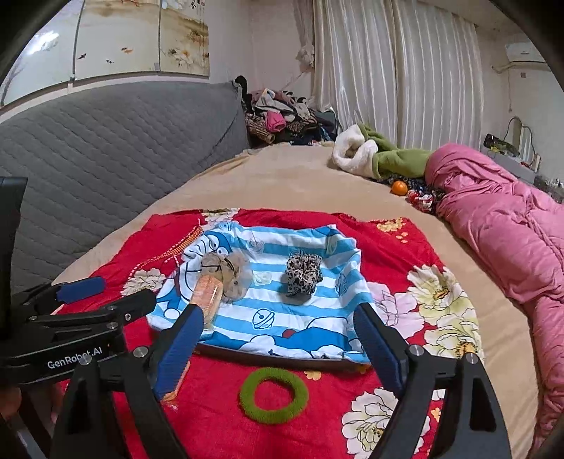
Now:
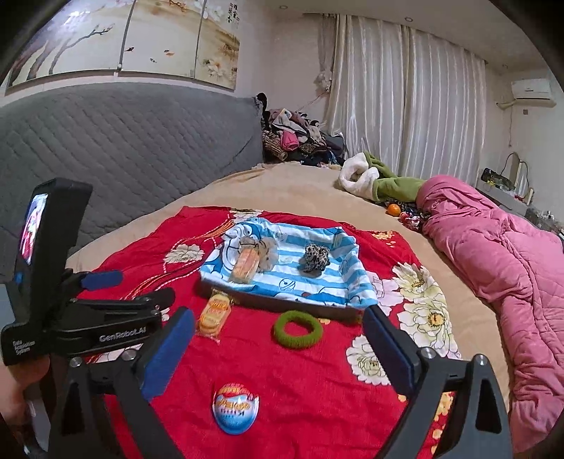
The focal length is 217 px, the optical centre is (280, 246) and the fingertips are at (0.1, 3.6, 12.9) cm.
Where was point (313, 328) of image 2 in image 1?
[294, 393]
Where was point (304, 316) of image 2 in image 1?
[282, 376]
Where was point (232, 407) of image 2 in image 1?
out of view
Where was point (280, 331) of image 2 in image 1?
[249, 400]
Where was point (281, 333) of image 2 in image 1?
[250, 403]
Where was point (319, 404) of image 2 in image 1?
out of view
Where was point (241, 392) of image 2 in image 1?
out of view
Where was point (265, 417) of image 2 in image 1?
out of view
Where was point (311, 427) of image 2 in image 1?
out of view
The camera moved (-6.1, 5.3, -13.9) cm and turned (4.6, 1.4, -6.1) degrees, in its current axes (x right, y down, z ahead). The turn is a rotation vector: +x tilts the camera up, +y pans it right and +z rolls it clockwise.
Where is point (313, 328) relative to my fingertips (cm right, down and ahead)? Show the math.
Match in image 1: (294, 393)
Lens distortion: too large to triangulate
Estimated depth ≈ 33.7 cm
Right of the camera ≈ 5.4 cm
Down from the camera ≈ 13.5 cm
Offset = (right, down, depth) − fingertips = (5.4, 13.5, 33.7) − (0.1, 3.6, 12.9) = (5.3, 9.9, 20.8) cm
Would the fingertips close on that exact spot? no
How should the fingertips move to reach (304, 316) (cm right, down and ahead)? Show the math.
Match in image 1: (282, 376)
Lens distortion: too large to triangulate
Estimated depth ≈ 35.1 cm
Right of the camera ≈ 4.1 cm
Down from the camera ≈ 11.8 cm
Offset = (right, down, depth) − fingertips = (4.1, 11.8, 35.1) − (0.1, 3.6, 12.9) = (4.0, 8.2, 22.2) cm
Would the fingertips close on that exact spot? no
